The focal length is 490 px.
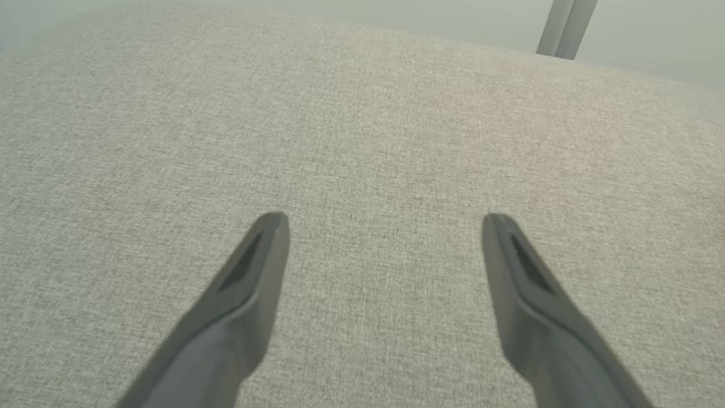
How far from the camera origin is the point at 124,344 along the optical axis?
18.8cm

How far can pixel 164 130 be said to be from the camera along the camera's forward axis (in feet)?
0.94

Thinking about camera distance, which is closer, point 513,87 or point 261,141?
point 261,141

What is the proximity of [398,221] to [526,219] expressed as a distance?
0.232 ft

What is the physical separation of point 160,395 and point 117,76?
325 mm

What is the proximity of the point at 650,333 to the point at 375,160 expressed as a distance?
6.41 inches

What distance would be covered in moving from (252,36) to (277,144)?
173 mm

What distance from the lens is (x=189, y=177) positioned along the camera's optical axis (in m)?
0.26

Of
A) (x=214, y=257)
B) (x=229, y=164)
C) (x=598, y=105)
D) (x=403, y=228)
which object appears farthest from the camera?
(x=598, y=105)

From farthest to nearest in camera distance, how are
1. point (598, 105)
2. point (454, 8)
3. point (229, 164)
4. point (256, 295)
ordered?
point (454, 8) → point (598, 105) → point (229, 164) → point (256, 295)

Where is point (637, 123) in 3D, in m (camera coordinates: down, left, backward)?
(-0.060, -0.206, -0.356)

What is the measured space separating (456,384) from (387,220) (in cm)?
8.8

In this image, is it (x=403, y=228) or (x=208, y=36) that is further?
(x=208, y=36)

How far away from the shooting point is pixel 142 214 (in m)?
0.23

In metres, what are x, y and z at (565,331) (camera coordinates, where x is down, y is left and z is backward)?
(0.020, -0.031, -0.075)

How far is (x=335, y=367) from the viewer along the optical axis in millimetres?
191

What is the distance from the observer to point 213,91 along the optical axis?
0.33 meters

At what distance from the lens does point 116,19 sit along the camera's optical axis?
0.43 meters

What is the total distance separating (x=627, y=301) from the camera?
0.23m

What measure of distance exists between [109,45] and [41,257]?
231 mm

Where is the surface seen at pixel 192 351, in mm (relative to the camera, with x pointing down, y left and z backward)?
(22, 25, -73)

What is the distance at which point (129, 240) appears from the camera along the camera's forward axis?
223 millimetres
